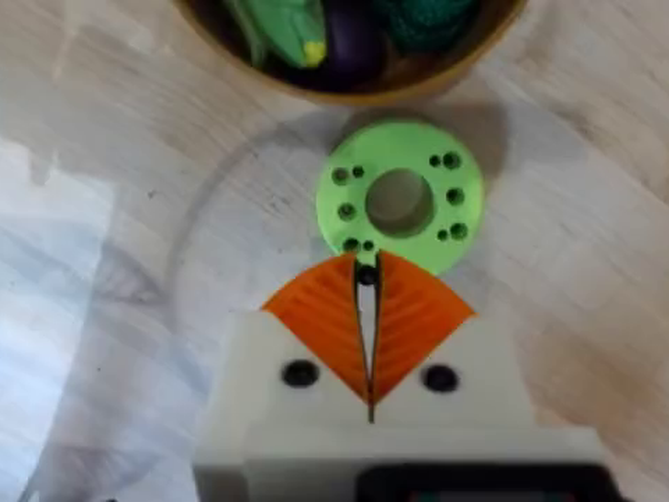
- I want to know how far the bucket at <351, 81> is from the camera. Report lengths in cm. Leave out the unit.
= 19.9
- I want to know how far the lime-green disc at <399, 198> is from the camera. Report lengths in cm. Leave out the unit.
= 28.4
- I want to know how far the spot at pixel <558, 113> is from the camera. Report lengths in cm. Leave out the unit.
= 27.6
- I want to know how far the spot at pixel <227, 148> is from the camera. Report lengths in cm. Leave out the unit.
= 28.0
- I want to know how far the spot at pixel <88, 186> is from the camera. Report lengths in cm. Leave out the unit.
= 28.4
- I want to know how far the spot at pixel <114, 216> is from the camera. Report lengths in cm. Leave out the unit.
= 28.8
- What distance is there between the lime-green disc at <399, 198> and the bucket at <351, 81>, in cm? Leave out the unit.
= 9.7
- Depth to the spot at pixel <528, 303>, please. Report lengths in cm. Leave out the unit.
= 30.1
